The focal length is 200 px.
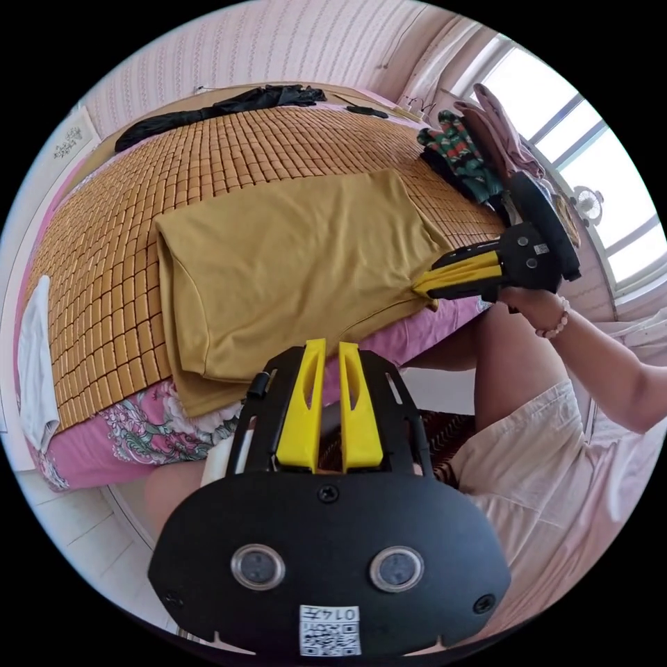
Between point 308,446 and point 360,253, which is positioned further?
point 360,253

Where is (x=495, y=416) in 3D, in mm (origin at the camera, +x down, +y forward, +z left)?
(148, 291, -304)

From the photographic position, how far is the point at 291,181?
0.305 m

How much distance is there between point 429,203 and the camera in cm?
40.5

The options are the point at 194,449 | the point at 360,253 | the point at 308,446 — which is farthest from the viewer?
the point at 360,253

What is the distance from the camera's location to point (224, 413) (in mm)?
211

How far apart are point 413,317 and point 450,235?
10.86 inches

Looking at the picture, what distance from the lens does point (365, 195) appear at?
0.339m

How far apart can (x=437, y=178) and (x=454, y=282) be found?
22.76 inches

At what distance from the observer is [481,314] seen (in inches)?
17.21

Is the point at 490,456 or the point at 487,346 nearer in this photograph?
the point at 490,456

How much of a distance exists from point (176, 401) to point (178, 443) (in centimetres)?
6.1

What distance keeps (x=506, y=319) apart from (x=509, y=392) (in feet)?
0.607

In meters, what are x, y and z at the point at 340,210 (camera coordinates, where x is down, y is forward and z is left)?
(-0.235, 0.312, -0.005)

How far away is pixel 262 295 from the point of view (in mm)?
249

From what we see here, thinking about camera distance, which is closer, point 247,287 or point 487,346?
point 247,287

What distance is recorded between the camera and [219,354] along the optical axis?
0.211 m

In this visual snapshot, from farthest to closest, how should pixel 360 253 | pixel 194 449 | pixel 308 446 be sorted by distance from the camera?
pixel 360 253 > pixel 194 449 > pixel 308 446

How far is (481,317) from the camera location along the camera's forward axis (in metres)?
0.436

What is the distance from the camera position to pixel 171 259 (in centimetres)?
21.4

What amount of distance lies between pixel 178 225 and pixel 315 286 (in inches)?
10.47

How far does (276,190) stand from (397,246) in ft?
0.818

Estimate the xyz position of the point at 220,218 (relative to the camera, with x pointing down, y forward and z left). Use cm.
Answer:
(-20.1, 25.4, 19.5)
